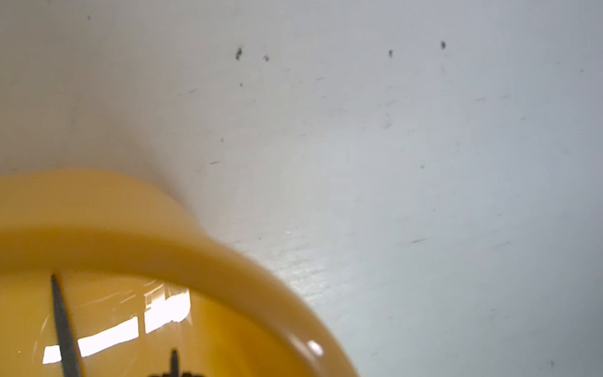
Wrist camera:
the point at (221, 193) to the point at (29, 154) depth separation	0.026 m
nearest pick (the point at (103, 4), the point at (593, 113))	the point at (103, 4)
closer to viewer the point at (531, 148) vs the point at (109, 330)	the point at (109, 330)
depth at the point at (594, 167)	0.177 m
